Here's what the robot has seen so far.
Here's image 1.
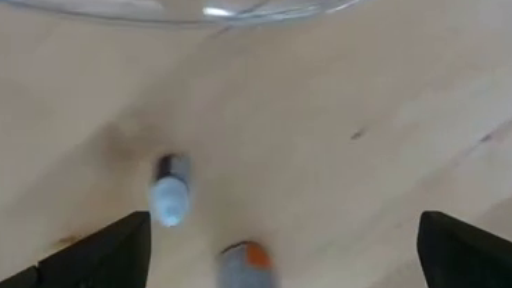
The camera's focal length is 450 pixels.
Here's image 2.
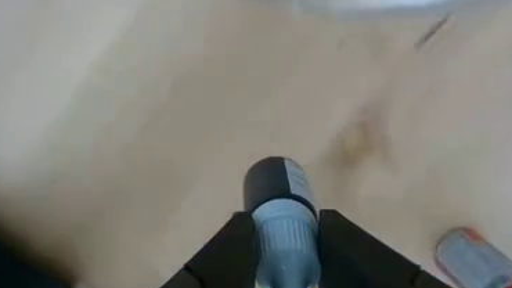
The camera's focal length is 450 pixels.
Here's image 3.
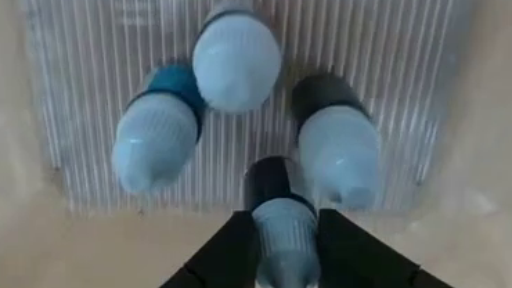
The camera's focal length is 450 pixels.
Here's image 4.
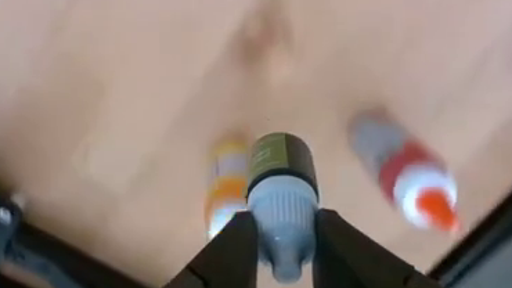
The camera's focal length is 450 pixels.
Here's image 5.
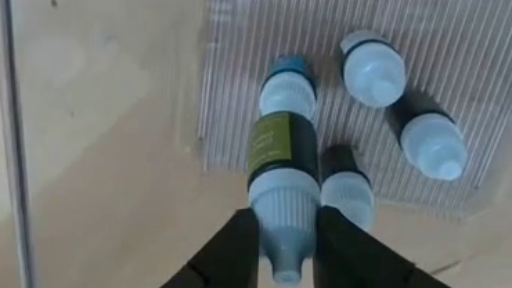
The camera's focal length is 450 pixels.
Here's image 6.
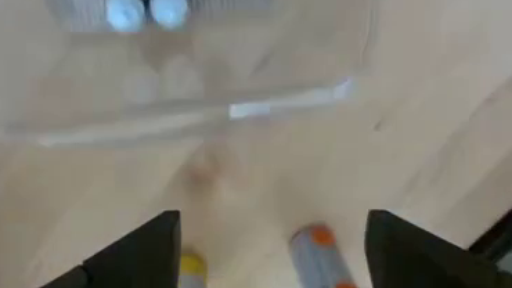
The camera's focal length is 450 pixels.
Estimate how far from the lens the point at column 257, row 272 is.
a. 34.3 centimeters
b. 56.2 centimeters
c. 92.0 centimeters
a. 34.3 centimeters

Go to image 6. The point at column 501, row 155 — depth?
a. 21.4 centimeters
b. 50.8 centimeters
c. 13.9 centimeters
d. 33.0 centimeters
d. 33.0 centimeters

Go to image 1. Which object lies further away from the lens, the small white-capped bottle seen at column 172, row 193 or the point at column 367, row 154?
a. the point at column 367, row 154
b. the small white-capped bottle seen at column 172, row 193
a. the point at column 367, row 154

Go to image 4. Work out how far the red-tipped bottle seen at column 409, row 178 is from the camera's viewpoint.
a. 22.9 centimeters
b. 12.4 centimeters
a. 22.9 centimeters

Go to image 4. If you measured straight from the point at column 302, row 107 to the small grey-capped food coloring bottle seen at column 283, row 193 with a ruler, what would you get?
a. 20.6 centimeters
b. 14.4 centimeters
a. 20.6 centimeters

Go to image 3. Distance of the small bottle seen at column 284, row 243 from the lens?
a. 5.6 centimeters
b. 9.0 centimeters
b. 9.0 centimeters

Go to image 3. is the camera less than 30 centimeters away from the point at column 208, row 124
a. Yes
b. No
a. Yes

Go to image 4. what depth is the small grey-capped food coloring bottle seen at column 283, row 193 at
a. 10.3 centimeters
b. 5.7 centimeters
a. 10.3 centimeters

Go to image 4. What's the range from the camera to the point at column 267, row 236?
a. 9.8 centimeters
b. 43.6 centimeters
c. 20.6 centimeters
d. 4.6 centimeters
a. 9.8 centimeters

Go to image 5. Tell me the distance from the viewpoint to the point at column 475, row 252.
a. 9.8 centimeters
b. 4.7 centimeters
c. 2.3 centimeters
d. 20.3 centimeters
d. 20.3 centimeters

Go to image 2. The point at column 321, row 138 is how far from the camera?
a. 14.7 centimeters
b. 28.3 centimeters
b. 28.3 centimeters

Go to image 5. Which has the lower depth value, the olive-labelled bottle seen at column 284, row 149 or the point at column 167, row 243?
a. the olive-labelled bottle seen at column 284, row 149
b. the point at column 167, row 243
a. the olive-labelled bottle seen at column 284, row 149

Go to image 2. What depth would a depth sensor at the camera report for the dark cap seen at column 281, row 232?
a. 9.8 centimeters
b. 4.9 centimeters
a. 9.8 centimeters

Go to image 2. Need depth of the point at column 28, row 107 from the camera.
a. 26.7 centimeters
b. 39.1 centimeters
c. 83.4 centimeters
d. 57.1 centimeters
a. 26.7 centimeters

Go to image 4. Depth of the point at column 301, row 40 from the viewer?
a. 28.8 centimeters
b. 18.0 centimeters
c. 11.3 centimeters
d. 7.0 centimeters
a. 28.8 centimeters

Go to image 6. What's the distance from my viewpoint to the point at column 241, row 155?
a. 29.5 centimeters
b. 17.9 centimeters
a. 29.5 centimeters

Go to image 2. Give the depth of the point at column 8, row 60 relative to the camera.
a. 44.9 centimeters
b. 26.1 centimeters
b. 26.1 centimeters

